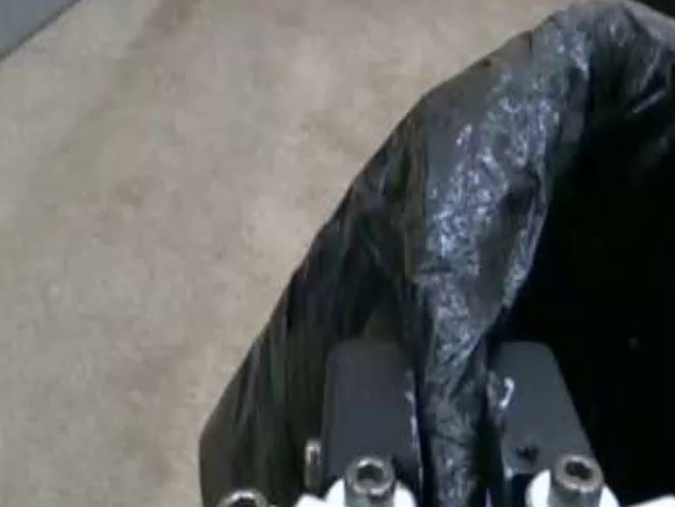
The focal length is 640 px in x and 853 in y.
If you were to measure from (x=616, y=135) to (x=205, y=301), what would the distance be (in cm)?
45.3

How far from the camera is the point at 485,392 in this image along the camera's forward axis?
10.6 centimetres

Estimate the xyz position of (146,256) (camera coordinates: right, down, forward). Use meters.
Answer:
(-0.175, 0.003, 0.606)

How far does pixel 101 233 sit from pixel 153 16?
13.23 inches

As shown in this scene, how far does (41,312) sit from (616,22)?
494 millimetres

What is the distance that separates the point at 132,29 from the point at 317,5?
29.5 cm

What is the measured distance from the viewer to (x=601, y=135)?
0.184m

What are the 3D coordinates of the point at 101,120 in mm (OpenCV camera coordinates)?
(-252, -105, 712)

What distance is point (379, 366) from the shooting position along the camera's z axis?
11.2 centimetres

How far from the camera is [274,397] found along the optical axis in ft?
0.515

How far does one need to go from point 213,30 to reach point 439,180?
0.809 metres

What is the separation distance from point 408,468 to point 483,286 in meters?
0.033

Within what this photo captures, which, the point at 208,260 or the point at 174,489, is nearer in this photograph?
the point at 174,489

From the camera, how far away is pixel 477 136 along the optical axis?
5.10 inches

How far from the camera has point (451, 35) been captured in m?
1.074

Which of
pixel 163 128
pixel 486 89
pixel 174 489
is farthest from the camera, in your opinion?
pixel 163 128

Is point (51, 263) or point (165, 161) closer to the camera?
point (51, 263)

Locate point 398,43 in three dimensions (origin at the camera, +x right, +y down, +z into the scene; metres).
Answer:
(0.098, -0.242, 1.010)

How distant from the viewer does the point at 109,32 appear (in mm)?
818

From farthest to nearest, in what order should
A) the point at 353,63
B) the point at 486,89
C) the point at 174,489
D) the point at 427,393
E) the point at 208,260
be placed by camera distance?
the point at 353,63 > the point at 208,260 > the point at 174,489 > the point at 486,89 > the point at 427,393

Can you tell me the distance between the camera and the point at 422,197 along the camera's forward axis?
0.122m

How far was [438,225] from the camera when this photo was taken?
0.386ft

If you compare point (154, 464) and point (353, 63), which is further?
point (353, 63)
